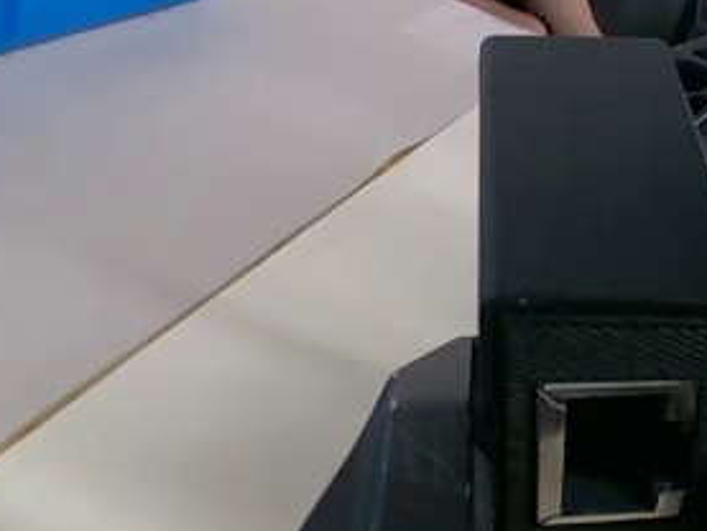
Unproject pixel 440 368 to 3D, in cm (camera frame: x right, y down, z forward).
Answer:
(0.8, 0.9, 8.7)

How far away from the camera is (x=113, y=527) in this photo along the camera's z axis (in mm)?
265

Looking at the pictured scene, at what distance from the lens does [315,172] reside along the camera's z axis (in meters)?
0.45

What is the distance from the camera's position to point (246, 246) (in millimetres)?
389

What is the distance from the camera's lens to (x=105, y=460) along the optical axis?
0.28 m

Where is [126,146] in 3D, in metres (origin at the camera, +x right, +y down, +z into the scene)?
(-0.091, -0.048, 0.431)

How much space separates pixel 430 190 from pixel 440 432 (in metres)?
0.39

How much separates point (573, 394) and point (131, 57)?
1.522ft

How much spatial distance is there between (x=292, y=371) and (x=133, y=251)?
78 mm

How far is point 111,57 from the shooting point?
19.66 inches

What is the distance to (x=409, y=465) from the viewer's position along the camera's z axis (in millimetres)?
73

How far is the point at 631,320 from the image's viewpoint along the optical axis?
6.7 cm

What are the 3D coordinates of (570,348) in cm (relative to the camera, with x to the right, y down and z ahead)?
(1.5, 0.6, 6.9)

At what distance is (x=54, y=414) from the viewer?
11.59 inches

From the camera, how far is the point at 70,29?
502 mm

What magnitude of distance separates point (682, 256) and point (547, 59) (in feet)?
0.11
